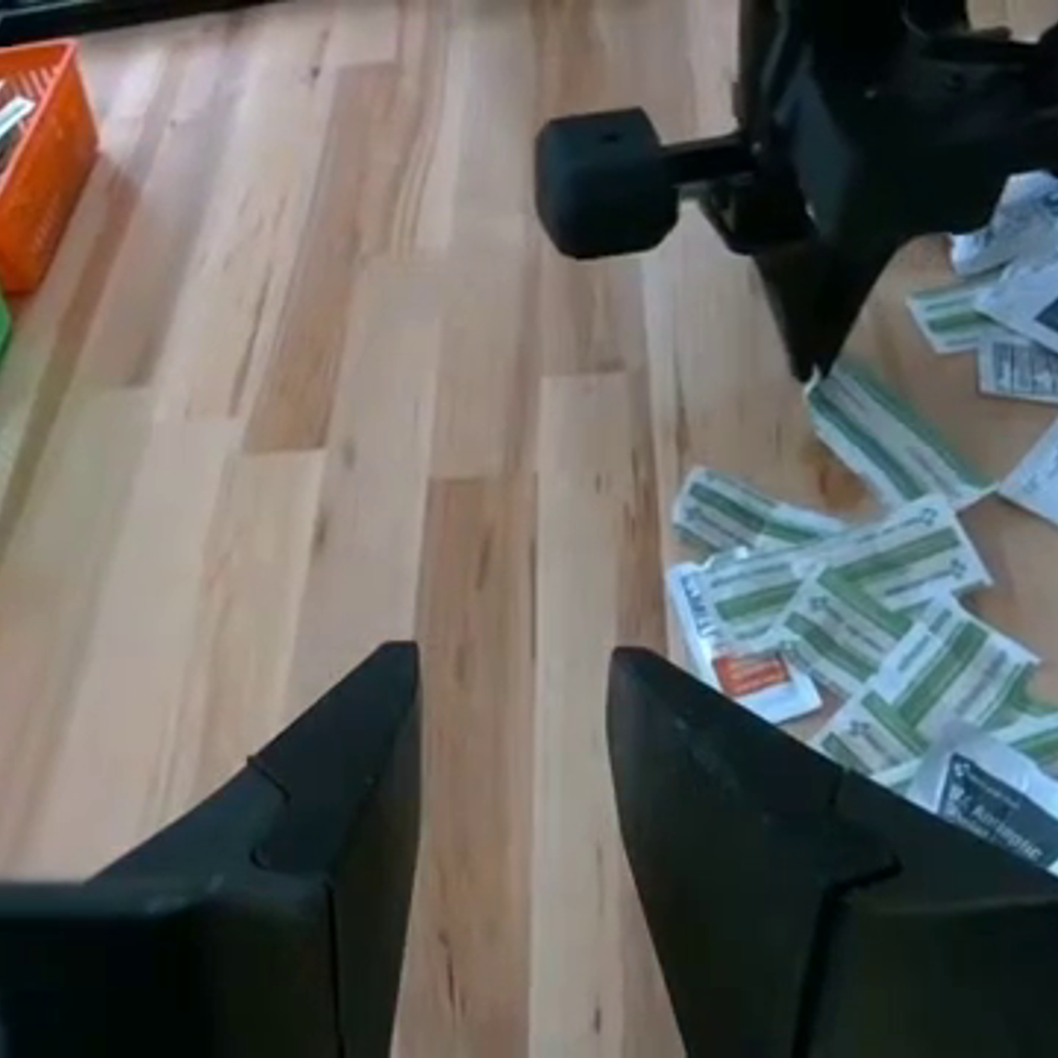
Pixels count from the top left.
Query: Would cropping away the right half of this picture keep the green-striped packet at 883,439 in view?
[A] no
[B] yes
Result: A
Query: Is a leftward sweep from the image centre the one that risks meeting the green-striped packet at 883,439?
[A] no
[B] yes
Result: A
